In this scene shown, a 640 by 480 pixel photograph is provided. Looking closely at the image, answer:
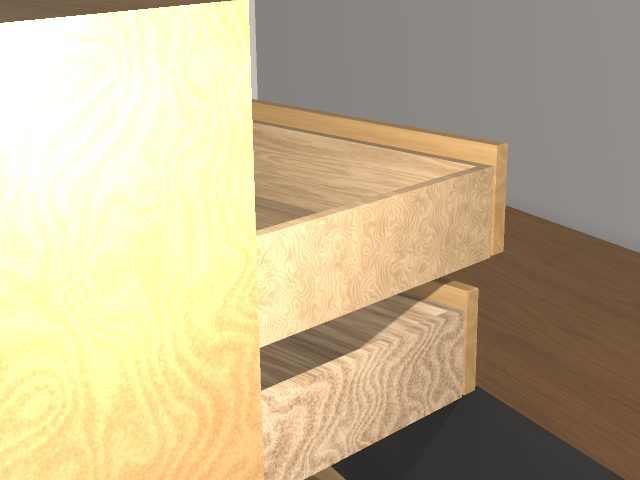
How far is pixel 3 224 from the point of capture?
43.5 centimetres

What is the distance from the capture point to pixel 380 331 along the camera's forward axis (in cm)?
77.5

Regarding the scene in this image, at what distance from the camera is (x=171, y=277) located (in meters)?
0.50

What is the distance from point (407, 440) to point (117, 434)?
365mm

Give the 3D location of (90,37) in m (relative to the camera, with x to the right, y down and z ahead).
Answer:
(-0.095, -0.084, 0.446)

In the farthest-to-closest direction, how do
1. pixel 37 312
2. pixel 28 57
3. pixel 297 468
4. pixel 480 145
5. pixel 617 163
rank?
pixel 617 163
pixel 480 145
pixel 297 468
pixel 37 312
pixel 28 57

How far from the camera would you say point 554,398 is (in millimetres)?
2594

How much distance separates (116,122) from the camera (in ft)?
1.52

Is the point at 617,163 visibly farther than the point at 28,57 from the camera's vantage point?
Yes

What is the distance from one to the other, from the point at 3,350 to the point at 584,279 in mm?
3101

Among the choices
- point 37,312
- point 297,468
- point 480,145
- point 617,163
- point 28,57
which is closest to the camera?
point 28,57

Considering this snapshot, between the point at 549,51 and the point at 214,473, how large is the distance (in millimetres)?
3515

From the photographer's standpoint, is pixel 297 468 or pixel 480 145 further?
pixel 480 145

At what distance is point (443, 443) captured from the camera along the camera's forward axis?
775 millimetres

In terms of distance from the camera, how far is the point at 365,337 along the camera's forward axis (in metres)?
0.79

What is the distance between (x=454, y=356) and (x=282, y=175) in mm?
217

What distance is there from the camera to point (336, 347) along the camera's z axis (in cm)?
81.2

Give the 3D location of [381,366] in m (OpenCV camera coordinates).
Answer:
(0.038, 0.079, 0.672)

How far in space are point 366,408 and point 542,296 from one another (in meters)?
2.66

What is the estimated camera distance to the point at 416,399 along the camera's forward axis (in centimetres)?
70.6

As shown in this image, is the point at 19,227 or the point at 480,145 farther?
the point at 480,145

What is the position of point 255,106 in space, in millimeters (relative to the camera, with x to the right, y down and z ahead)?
(-52, -108, 870)

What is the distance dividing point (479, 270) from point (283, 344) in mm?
2715
